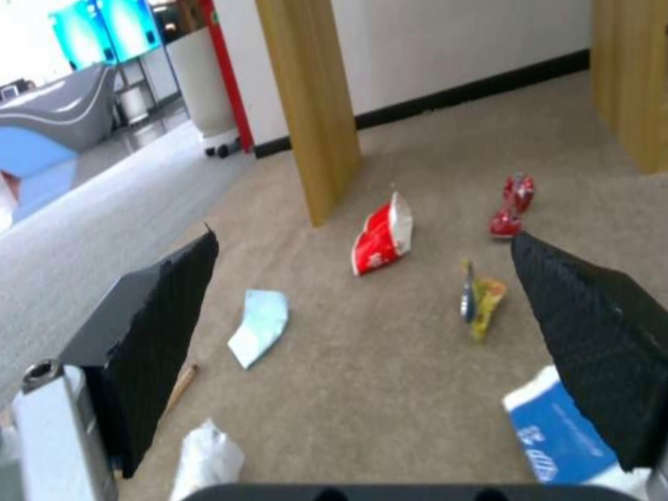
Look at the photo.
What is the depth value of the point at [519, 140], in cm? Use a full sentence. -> In this image, the depth of the point at [519, 140] is roughly 89 cm.
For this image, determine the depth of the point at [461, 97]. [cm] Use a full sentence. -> Measured from the camera, the point at [461, 97] is 125 cm away.
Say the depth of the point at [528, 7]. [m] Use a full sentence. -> The point at [528, 7] is at a depth of 1.10 m.
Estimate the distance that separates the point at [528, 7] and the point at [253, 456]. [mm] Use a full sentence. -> The point at [528, 7] and the point at [253, 456] are 1221 mm apart.
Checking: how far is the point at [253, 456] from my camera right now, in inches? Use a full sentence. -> In camera coordinates, the point at [253, 456] has a depth of 18 in.
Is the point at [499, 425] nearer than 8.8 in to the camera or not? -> no
